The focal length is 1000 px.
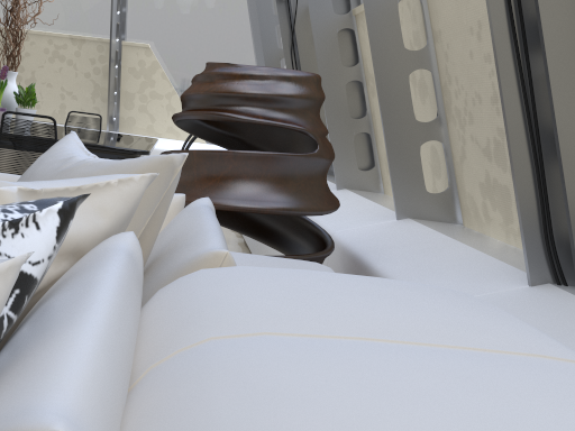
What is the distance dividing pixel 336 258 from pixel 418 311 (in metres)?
2.78

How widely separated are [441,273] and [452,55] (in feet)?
3.79

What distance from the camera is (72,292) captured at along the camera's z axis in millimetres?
1025

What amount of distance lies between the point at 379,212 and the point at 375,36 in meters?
0.83

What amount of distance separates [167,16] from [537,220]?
8.30m

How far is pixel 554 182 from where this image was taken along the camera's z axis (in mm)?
2604

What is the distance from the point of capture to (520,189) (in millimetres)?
2597

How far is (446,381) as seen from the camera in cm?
86

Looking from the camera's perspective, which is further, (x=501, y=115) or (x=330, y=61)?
(x=330, y=61)

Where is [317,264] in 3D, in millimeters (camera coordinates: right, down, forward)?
(80, 133, 2777)

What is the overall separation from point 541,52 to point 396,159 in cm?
158

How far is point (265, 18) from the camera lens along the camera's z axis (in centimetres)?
856

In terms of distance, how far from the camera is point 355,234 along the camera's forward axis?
3.99 m

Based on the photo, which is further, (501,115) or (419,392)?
(501,115)

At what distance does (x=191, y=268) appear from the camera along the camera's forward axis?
1.49 metres

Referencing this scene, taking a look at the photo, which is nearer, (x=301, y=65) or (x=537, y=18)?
(x=537, y=18)

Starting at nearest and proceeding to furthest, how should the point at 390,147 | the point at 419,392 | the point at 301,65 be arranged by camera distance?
the point at 419,392
the point at 390,147
the point at 301,65

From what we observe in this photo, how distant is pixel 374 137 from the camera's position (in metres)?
5.66

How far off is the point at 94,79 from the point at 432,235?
7.70m

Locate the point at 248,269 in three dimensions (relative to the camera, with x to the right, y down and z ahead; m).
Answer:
(-0.05, 0.07, 1.39)

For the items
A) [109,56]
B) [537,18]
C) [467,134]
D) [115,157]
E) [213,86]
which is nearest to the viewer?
[537,18]

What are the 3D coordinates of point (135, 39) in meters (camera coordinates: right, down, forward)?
(-1.64, -1.89, 10.56)

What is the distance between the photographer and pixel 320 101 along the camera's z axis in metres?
3.34
